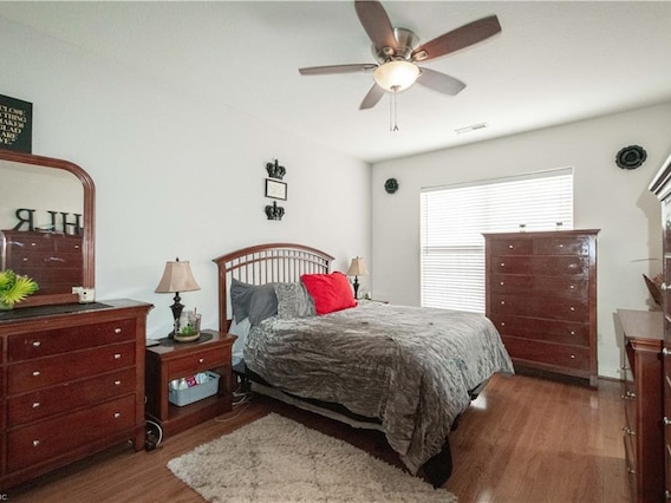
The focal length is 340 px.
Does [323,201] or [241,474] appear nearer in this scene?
[241,474]

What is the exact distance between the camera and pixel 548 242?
332 cm

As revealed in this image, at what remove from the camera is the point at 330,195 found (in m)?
4.55

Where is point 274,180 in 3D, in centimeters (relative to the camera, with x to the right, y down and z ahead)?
(-67, -79, 377)

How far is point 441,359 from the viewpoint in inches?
82.4

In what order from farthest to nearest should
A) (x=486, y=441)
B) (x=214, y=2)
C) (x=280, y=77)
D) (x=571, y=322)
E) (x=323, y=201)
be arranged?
(x=323, y=201)
(x=571, y=322)
(x=280, y=77)
(x=486, y=441)
(x=214, y=2)

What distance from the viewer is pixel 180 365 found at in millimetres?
2436

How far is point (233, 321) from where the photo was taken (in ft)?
10.6

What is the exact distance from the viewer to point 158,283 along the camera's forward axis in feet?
9.13

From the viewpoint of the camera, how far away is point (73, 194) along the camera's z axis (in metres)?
2.39

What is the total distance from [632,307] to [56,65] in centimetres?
527

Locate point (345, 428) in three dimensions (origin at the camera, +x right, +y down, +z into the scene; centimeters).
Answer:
(8, 131, 250)

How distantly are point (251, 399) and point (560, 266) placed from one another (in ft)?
10.5

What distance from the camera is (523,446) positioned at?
7.28 ft

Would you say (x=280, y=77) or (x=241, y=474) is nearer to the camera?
(x=241, y=474)

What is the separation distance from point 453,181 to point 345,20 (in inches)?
115

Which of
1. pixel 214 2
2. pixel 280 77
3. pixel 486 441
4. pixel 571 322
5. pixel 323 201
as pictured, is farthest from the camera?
pixel 323 201

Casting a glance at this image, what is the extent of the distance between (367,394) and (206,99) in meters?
2.90

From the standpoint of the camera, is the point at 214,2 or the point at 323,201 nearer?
the point at 214,2

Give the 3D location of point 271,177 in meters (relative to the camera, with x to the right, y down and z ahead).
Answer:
(-0.70, -0.81, 3.74)

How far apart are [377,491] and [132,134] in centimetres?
300

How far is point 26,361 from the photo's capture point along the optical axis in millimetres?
1790

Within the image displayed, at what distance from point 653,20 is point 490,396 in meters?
2.96
